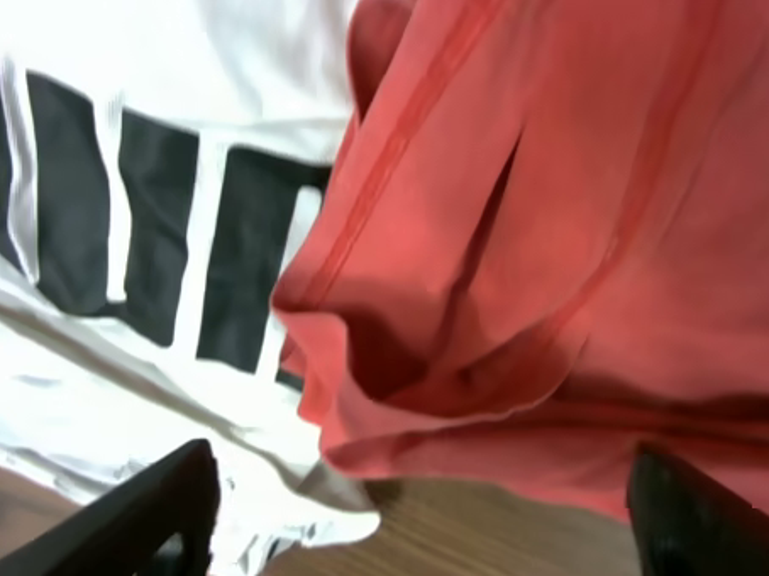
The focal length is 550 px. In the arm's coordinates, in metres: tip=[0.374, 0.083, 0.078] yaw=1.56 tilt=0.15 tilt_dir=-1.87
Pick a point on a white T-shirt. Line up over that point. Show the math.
White T-shirt: at (90, 188)
Spot straight below the gripper: (459, 288)
Gap right in the picture ~ -0.111 m
Gap up in the picture ~ 0.026 m
Picture right, in the arm's axes = (cos(yaw), sin(yaw)) = (cos(1.56), sin(1.56)) = (0.011, 1.000)
Picture up, in the arm's axes = (-sin(yaw), cos(yaw)) = (-1.000, 0.011)
Move = gap right * picture right + gap up * picture up = -0.111 * (0.011, 1.000) + 0.026 * (-1.000, 0.011) = (-0.027, -0.111) m
Goal = tip + move = (0.374, 0.083) + (-0.027, -0.111) = (0.347, -0.028) m
Length of the move = sqrt((-0.027)**2 + (-0.111)**2) = 0.114 m
Lined up to begin with (within 0.02 m)? 0.114 >= 0.02, so no
